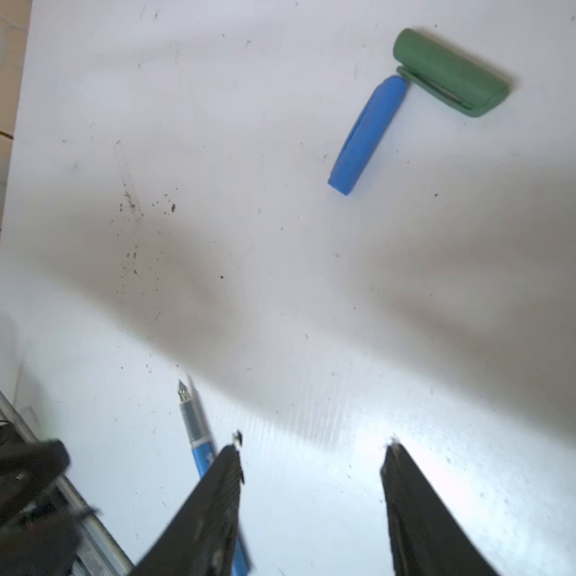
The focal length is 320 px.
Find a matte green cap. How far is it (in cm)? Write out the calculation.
Position in the image: (455, 80)
Edges: (394, 44), (497, 104)
Span in pixels = √((497 - 394)² + (104 - 44)²) = 119 px
True span ≈ 5.7 cm
Distance = focal length · true span / span in pixels = 320 · 5.7 / 119 = 15.3 cm
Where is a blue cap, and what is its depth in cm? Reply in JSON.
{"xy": [382, 106], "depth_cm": 16.1}
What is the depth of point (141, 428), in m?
0.27
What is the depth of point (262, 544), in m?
0.20
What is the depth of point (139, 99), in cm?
29.2
